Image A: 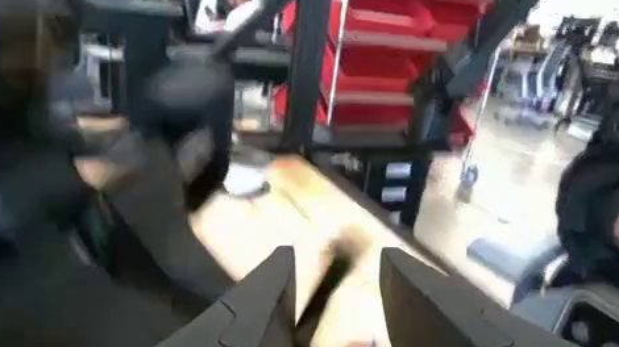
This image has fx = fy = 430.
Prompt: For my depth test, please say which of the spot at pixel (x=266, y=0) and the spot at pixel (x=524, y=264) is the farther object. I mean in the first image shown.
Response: the spot at pixel (x=524, y=264)

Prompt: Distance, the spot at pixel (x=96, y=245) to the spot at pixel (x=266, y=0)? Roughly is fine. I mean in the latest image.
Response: 46 centimetres

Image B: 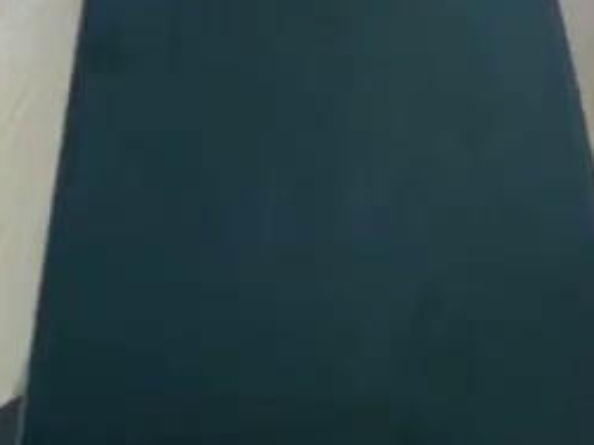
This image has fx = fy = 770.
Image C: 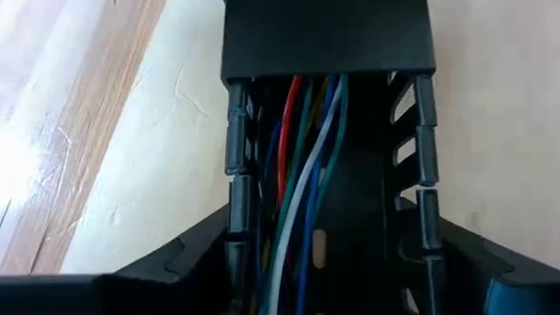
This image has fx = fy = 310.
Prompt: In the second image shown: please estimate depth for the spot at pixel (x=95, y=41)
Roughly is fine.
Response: 8 centimetres

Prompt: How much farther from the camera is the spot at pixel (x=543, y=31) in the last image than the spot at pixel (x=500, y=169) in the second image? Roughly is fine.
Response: 6 centimetres

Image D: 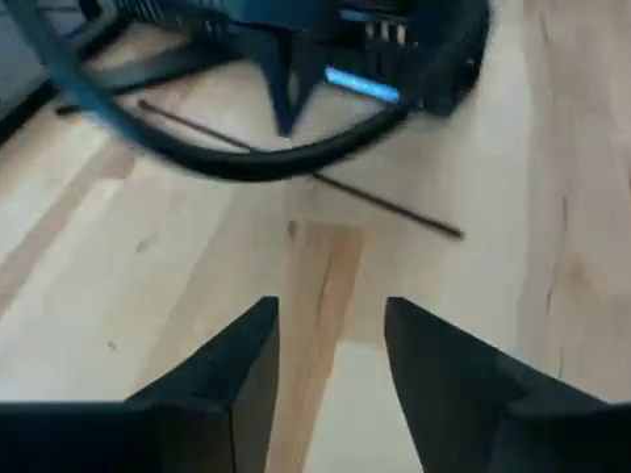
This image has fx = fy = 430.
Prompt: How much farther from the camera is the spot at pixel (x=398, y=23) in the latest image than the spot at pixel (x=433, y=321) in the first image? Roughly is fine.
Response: 15 centimetres

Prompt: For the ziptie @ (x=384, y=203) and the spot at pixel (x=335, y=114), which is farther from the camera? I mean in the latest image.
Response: the spot at pixel (x=335, y=114)

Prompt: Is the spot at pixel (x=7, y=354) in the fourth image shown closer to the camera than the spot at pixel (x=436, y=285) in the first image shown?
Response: no

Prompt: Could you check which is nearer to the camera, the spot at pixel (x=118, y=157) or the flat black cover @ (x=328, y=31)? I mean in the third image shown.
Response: the flat black cover @ (x=328, y=31)

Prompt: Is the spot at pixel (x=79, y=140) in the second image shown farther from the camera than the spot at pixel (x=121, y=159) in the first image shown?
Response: no

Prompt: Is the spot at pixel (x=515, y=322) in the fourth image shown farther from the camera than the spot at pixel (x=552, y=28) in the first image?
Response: no

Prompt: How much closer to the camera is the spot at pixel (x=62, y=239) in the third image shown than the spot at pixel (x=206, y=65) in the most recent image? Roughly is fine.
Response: 25 centimetres

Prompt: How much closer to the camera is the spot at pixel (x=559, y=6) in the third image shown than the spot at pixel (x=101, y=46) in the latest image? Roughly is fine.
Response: 31 centimetres

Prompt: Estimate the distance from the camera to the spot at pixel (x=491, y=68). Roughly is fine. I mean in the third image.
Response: 14 centimetres

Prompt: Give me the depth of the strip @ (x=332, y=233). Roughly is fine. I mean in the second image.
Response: 7 centimetres

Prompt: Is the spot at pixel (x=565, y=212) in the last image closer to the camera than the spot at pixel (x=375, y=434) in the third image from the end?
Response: no

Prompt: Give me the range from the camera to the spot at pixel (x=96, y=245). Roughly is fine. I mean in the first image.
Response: 13 centimetres

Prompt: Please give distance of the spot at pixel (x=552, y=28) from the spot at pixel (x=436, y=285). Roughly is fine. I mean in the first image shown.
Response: 492 centimetres

